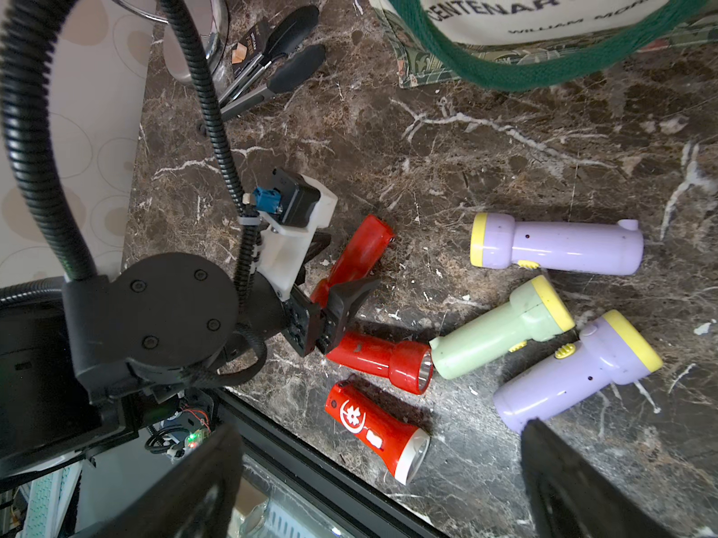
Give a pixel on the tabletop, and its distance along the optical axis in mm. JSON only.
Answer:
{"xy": [558, 140], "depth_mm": 257}

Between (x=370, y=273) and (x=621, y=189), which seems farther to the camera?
(x=370, y=273)

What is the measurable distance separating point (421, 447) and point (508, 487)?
0.287 ft

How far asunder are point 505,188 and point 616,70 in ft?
0.395

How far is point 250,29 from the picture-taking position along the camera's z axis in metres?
0.444

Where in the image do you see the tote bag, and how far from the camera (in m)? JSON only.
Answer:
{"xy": [473, 32], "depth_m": 0.178}

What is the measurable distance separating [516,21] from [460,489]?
14.29 inches

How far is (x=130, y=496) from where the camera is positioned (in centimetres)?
60.1

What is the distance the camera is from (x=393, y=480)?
1.102ft

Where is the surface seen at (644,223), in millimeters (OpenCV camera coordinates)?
(229, -34, 226)

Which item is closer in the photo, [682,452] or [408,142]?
[682,452]

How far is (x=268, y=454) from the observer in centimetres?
43.2

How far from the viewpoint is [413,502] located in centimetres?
32.3

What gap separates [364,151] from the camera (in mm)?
359

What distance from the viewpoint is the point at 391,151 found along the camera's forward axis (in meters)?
0.341

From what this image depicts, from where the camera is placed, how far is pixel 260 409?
44.1 centimetres

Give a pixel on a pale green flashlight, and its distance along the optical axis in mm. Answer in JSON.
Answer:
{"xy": [496, 342], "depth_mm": 249}

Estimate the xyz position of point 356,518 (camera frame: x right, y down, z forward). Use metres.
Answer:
(-0.002, 0.273, 0.357)

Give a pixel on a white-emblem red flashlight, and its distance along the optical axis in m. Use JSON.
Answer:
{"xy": [373, 431], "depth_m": 0.308}

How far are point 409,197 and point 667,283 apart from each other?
231 millimetres

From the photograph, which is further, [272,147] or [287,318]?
[272,147]
